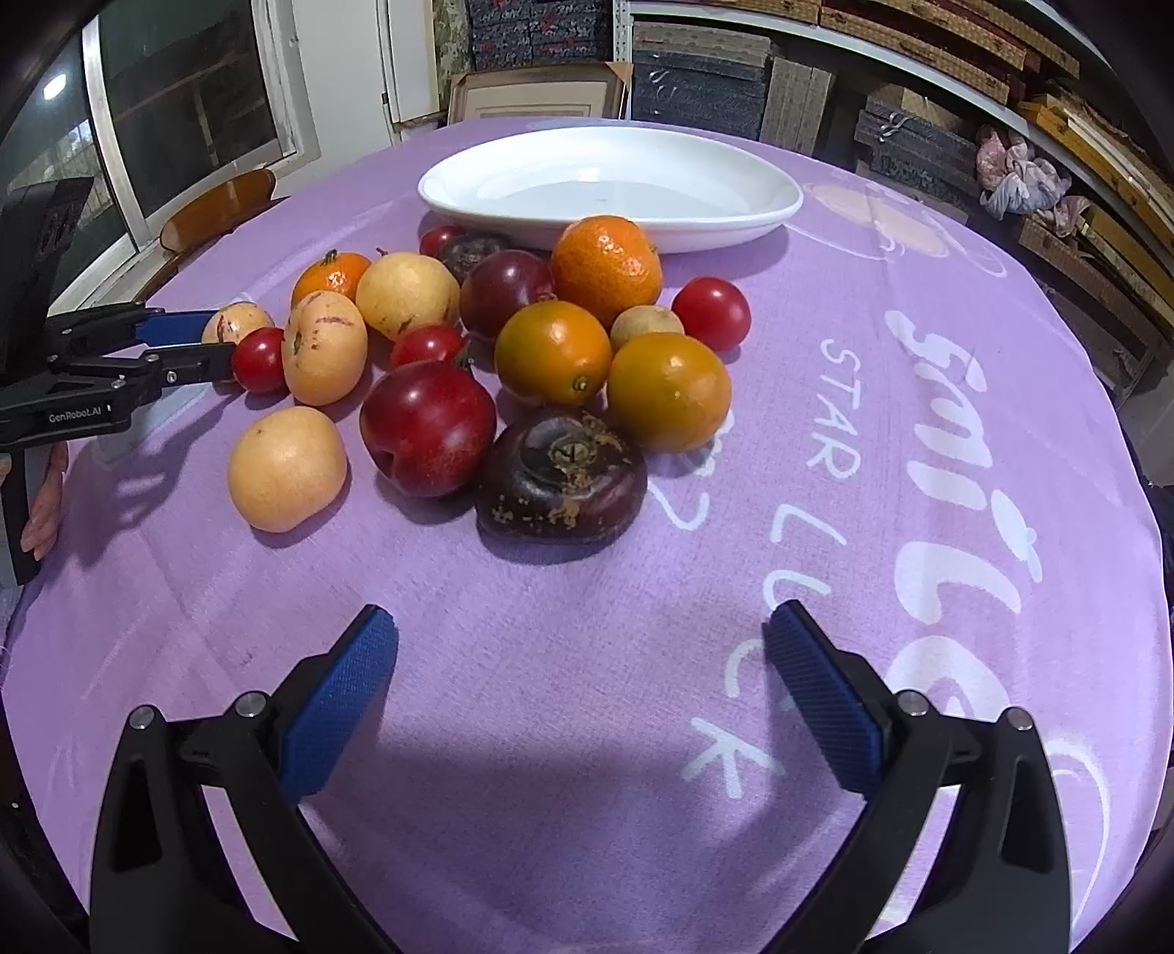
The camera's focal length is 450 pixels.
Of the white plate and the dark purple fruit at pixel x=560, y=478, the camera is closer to the dark purple fruit.
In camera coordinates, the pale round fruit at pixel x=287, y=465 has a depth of 11.8 centimetres.
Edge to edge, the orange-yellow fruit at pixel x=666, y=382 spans 3.7 centimetres.
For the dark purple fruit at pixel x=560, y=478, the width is 4.5 centimetres.
